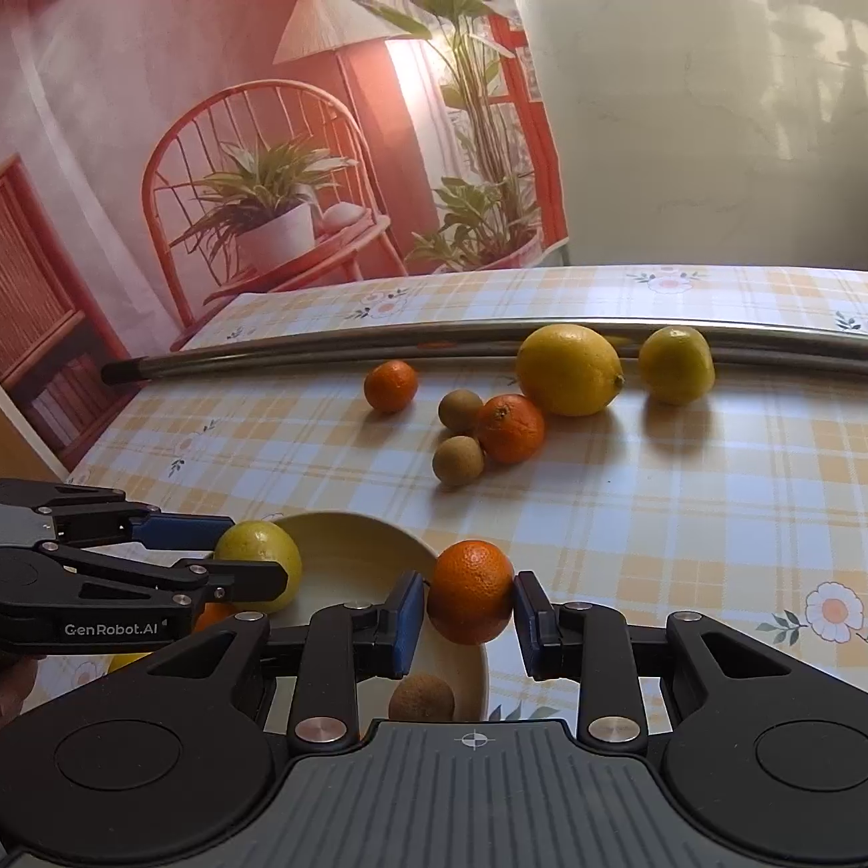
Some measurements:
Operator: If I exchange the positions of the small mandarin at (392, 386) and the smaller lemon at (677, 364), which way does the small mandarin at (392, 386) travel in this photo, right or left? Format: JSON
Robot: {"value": "right"}
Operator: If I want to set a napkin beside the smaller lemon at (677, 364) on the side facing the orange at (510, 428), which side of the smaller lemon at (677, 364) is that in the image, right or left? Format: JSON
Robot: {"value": "left"}
